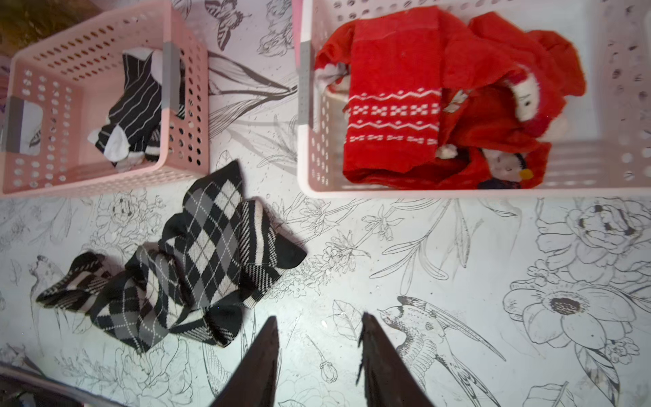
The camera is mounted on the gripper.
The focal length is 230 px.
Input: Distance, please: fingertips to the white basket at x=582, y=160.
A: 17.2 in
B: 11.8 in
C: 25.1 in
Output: B
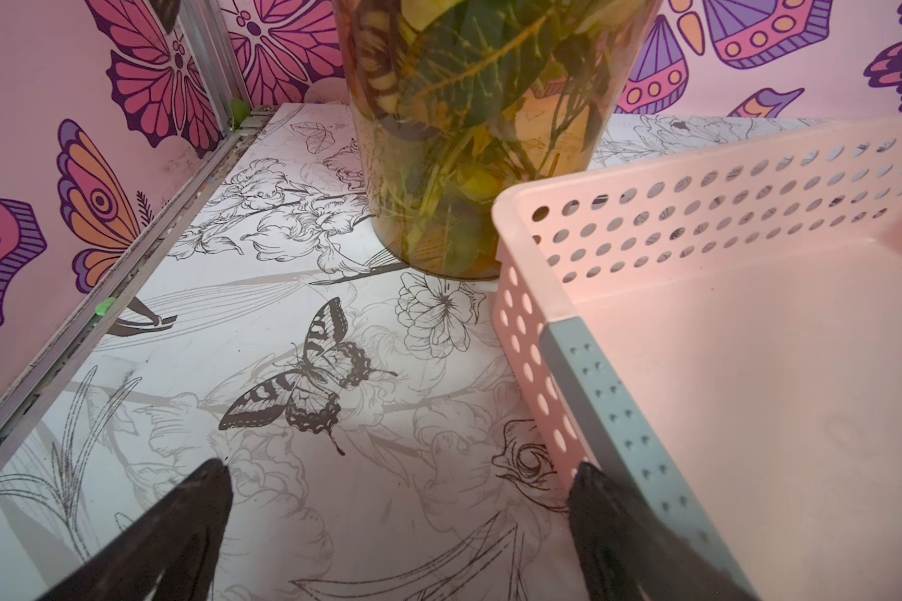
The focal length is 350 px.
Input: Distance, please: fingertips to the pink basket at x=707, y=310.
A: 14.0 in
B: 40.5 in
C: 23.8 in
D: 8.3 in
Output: D
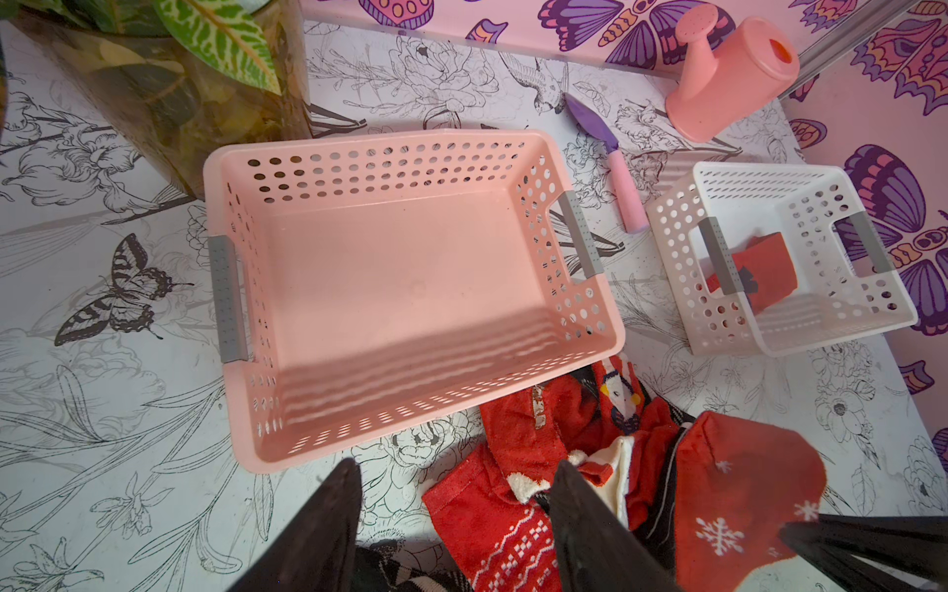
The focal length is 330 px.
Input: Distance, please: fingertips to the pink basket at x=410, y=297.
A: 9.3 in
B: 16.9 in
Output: A
